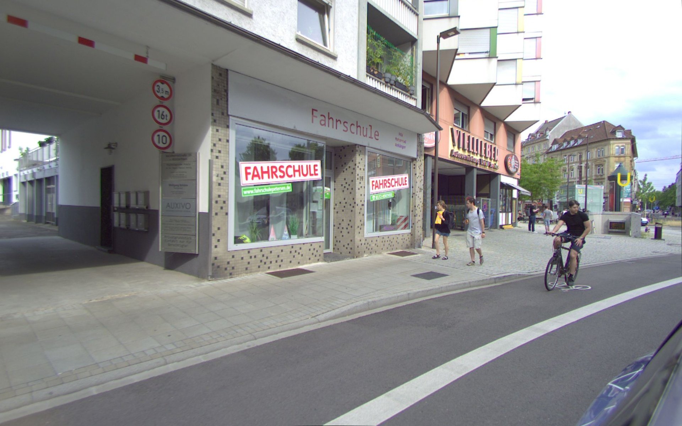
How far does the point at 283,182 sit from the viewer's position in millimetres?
8606

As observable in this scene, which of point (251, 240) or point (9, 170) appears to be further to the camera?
point (9, 170)

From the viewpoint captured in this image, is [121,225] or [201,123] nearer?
[201,123]

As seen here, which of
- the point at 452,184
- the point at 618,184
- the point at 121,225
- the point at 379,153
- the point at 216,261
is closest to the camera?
the point at 216,261

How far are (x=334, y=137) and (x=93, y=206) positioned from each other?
26.1 feet

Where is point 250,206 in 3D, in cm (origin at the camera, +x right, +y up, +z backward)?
(-193, 6, -790)

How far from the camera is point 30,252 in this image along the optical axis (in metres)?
9.29

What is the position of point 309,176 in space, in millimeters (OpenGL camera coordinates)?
(-631, 739, -8234)

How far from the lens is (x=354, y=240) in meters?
9.45

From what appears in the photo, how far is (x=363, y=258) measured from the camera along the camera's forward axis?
921 centimetres

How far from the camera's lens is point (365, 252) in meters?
9.74

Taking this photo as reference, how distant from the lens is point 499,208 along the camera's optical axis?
2301 cm

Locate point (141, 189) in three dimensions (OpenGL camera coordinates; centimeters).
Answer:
(-465, 45, -840)

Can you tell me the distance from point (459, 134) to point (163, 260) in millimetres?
14501

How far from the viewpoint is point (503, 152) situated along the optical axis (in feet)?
75.8

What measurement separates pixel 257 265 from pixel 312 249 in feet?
5.32

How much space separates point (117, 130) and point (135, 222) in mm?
2851

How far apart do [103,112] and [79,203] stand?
142 inches

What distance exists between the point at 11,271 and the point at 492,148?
21693mm

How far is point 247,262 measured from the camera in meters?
6.89

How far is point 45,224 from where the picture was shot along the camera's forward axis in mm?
19463

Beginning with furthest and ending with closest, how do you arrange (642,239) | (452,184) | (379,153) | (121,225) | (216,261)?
1. (452,184)
2. (642,239)
3. (379,153)
4. (121,225)
5. (216,261)

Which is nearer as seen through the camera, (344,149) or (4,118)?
(344,149)
